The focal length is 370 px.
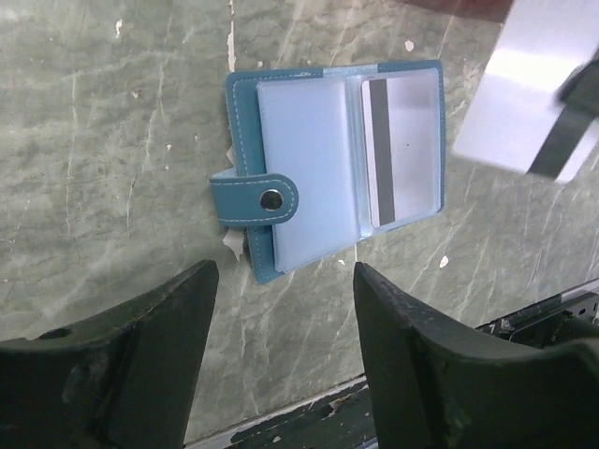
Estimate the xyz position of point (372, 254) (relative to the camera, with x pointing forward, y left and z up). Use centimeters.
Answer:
(24.6, -4.9, -1.9)

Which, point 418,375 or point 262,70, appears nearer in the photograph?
point 418,375

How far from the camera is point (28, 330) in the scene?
0.499ft

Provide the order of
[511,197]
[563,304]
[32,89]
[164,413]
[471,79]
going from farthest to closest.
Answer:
[563,304]
[511,197]
[471,79]
[32,89]
[164,413]

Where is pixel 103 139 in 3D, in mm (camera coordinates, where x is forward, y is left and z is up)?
(152, 82, 36)

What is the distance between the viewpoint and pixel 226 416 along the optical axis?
21.2 centimetres

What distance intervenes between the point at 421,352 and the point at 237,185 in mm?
99

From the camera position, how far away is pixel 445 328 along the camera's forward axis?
0.085 m

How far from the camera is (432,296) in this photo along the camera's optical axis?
29.0 centimetres

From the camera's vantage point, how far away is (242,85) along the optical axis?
0.526 feet

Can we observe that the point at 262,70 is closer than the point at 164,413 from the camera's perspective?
No

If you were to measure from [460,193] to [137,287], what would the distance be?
0.774 feet

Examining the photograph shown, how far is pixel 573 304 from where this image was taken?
418mm

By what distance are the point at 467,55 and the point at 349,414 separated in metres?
0.271

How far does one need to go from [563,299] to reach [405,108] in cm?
35.2

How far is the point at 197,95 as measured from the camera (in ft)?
0.551

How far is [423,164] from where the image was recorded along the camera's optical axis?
0.777 feet

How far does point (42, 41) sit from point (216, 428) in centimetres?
20.6

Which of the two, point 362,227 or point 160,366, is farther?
point 362,227

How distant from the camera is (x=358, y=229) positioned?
222 millimetres

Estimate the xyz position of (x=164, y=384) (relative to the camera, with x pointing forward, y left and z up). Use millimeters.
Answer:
(99, 37, -43)

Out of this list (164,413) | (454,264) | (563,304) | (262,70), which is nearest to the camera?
(164,413)

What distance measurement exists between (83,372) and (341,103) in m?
0.173
